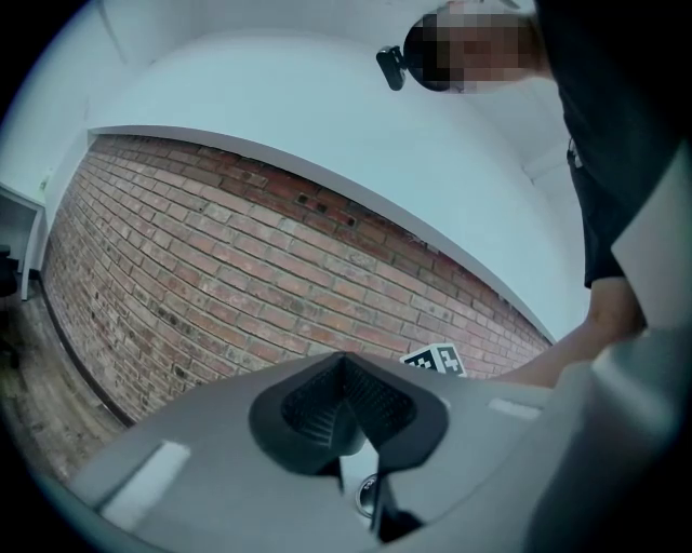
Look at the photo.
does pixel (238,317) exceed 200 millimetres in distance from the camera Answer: yep
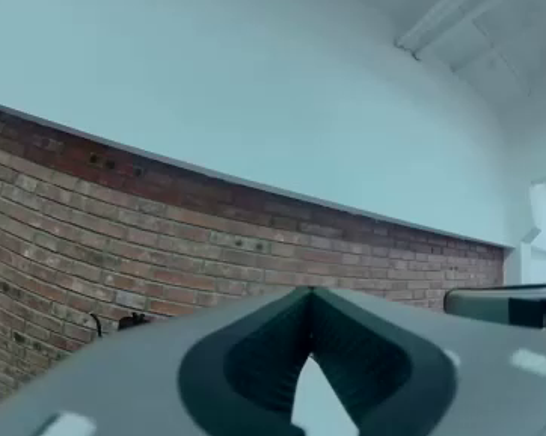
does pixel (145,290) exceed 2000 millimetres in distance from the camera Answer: nope
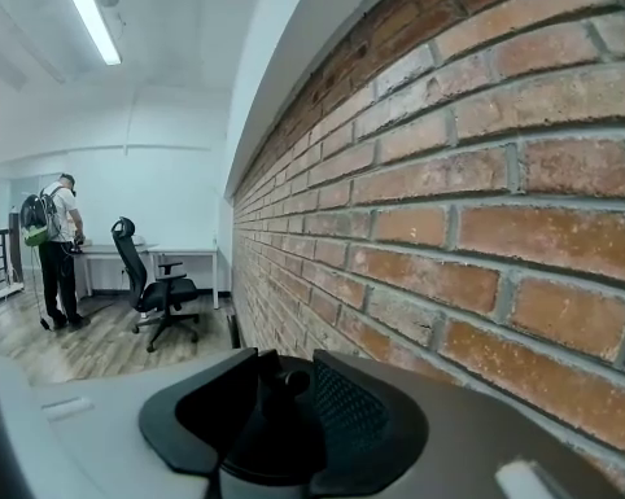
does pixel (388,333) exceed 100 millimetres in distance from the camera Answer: yep
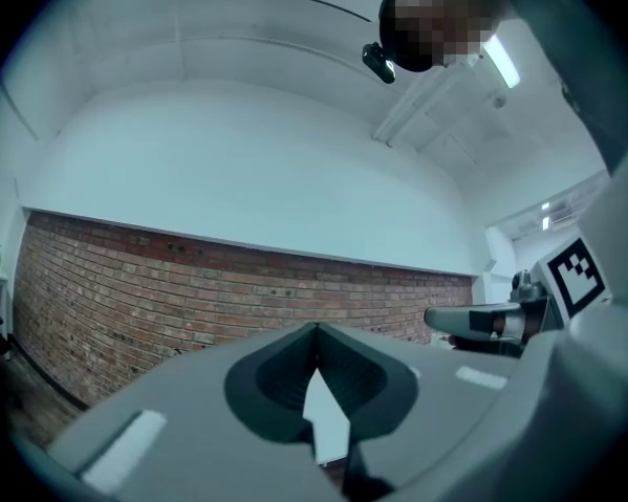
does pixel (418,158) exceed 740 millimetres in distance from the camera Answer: yep
